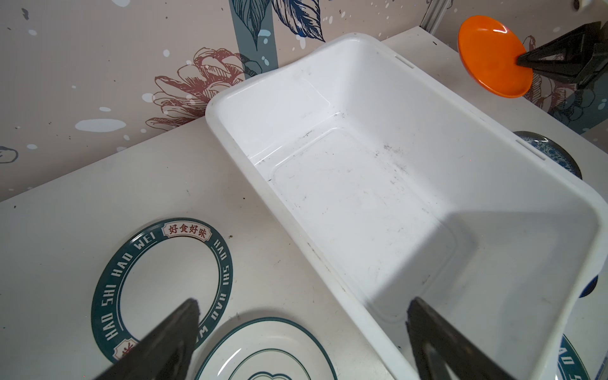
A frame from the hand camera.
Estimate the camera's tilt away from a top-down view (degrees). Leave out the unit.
28
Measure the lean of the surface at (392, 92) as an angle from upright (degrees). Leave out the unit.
6
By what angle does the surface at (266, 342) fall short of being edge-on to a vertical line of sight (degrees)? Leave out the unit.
64
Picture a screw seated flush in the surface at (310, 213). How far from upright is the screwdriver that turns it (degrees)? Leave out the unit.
2
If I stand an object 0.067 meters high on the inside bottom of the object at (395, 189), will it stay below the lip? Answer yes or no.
yes
